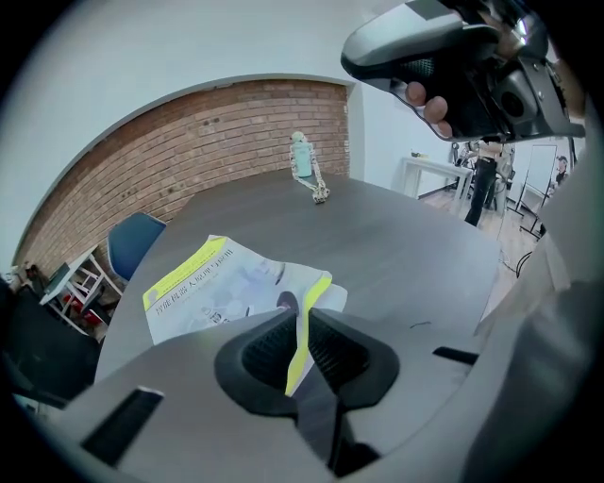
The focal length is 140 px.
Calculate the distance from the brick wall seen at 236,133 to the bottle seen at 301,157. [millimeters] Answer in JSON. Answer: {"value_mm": 620}
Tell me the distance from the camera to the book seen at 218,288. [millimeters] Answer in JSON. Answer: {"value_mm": 183}
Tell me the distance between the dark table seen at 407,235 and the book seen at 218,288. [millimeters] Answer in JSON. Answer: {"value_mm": 335}
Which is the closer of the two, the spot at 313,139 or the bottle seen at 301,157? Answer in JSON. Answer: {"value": "bottle seen at 301,157"}
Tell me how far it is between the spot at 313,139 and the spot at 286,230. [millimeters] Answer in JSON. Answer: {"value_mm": 1176}
